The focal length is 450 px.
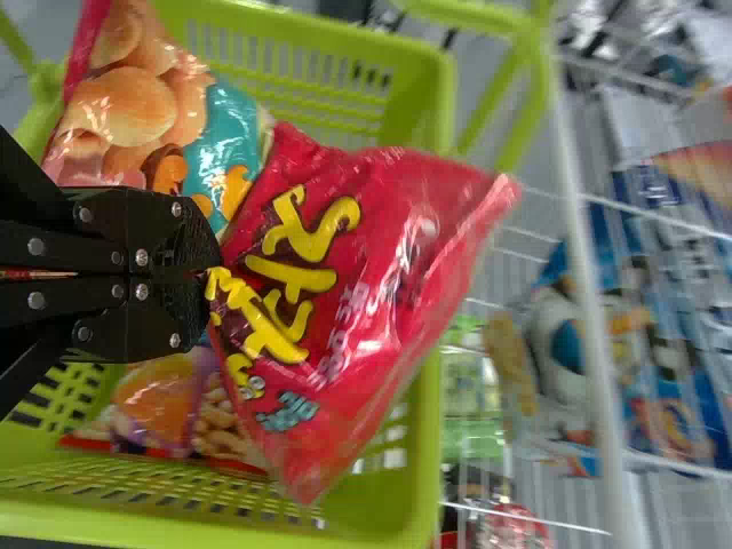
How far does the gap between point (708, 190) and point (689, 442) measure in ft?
0.684

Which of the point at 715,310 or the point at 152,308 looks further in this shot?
the point at 715,310

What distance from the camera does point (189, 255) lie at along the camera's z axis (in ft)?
0.513

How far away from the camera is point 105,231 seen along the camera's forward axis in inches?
4.76

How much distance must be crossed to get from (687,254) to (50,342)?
17.04 inches

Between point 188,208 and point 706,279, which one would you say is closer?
point 188,208

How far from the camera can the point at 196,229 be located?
0.527 feet

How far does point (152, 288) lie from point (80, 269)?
2.8 cm

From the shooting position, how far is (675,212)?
1.285 feet

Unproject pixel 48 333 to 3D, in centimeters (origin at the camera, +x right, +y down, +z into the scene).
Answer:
(-7.7, 1.5, 10.7)

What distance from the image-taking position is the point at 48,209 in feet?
0.356

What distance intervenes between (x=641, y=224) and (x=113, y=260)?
432 millimetres

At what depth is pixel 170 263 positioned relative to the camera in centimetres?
14.6

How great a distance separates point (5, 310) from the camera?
0.091 m

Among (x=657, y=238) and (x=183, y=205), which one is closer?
(x=183, y=205)

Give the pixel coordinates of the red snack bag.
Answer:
(332,263)

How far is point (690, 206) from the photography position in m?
0.385

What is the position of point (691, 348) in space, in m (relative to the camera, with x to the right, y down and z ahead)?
(0.252, 0.060, 0.352)
